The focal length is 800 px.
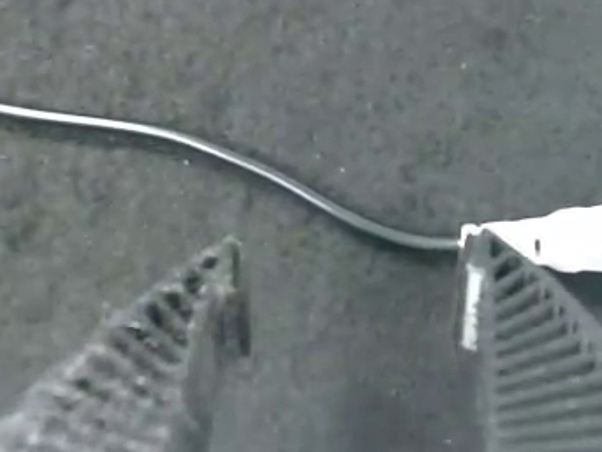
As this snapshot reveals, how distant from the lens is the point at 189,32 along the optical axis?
6.65 inches

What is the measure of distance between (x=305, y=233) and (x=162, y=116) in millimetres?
39

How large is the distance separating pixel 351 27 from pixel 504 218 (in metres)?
0.05

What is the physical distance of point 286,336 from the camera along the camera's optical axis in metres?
0.16

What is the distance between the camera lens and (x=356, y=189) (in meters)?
0.16

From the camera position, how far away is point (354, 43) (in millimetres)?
167

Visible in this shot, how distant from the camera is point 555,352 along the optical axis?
105 mm

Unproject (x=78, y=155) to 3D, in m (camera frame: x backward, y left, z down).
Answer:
(-0.165, 0.046, -0.015)

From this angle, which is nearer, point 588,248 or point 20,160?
point 588,248

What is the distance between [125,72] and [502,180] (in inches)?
3.21

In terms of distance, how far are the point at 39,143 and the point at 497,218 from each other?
95 millimetres

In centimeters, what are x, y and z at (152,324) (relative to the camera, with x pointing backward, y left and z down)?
(-10.4, 1.9, 1.2)

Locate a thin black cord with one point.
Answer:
(161, 132)

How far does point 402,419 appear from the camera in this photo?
15.4 cm

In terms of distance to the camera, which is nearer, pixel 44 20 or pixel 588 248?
pixel 588 248

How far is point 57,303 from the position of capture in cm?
16.0

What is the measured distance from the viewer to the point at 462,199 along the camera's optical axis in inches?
6.33
